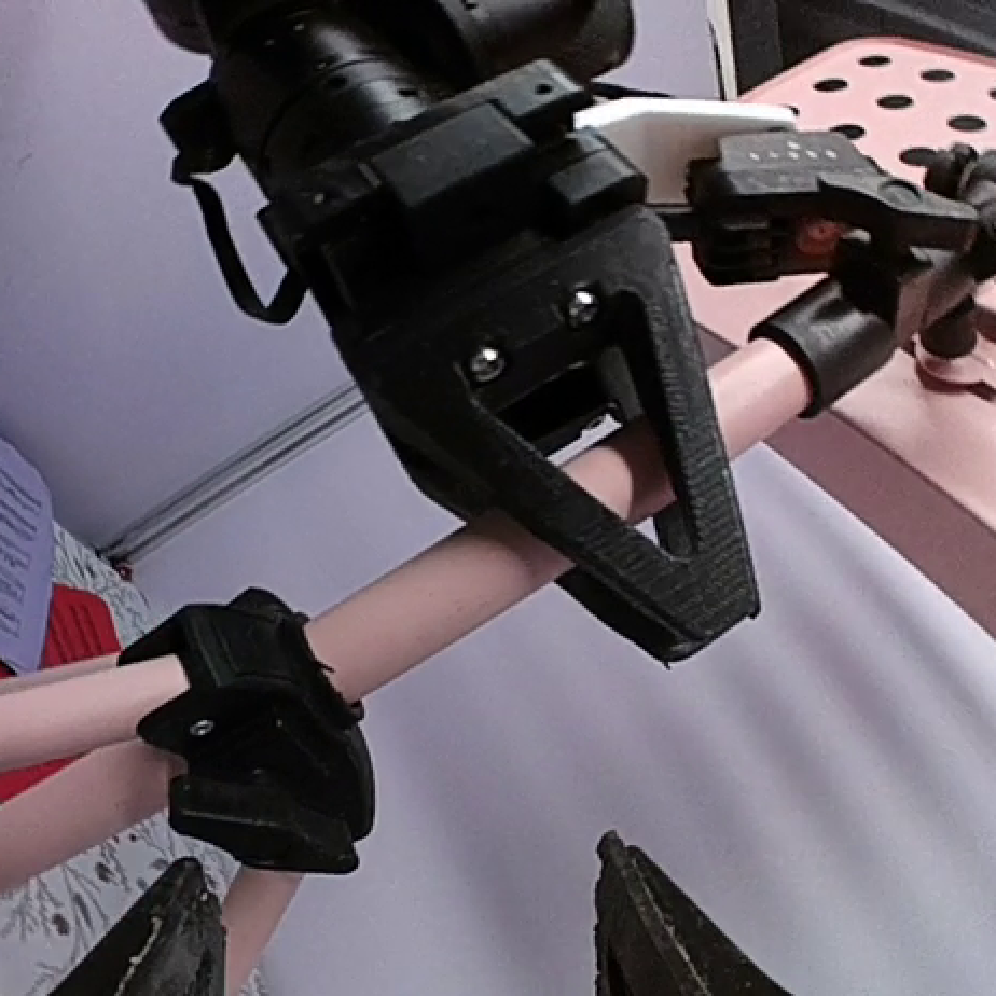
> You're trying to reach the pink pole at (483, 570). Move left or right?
right
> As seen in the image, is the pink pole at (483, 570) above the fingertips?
yes
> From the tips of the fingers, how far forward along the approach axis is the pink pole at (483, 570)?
0.055 m
